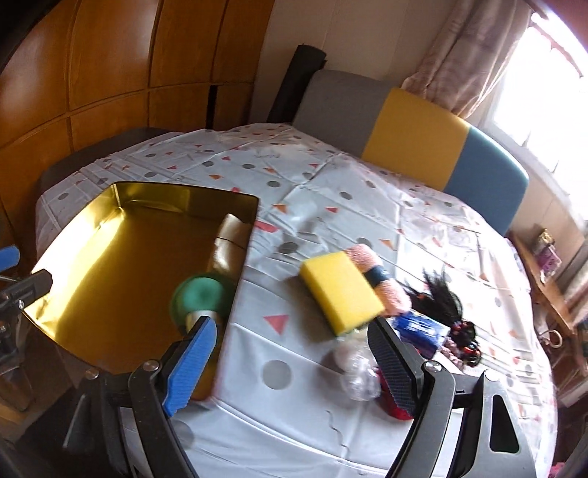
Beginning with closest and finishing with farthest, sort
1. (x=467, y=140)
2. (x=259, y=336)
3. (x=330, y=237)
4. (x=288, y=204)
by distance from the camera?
(x=259, y=336), (x=330, y=237), (x=288, y=204), (x=467, y=140)

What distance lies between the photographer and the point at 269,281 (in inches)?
11.22

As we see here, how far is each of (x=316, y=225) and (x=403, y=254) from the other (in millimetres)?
181

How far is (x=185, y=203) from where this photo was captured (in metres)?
0.337

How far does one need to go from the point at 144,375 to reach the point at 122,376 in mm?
12

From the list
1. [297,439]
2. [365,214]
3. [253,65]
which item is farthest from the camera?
[253,65]

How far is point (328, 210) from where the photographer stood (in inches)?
17.99

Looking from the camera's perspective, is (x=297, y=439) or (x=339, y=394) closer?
(x=297, y=439)

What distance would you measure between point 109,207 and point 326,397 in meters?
0.434

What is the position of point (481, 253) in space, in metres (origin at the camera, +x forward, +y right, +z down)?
(0.460, 0.503, 0.027)

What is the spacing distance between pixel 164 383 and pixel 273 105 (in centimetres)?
131.5

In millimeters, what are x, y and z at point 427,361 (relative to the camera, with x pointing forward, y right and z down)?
(68, 52, 46)

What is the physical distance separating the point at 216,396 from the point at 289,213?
319 millimetres

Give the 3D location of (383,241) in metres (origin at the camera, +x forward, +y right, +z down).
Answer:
(0.420, 0.173, 0.002)

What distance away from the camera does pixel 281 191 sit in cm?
46.4

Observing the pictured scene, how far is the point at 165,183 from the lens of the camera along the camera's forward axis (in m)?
0.319

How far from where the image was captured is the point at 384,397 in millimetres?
196

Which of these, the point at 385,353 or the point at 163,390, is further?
the point at 385,353

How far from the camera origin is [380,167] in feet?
2.902

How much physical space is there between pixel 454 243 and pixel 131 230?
71.2 centimetres

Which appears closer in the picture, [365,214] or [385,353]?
[385,353]

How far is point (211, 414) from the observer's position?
0.487ft

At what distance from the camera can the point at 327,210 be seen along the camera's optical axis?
1.495 ft
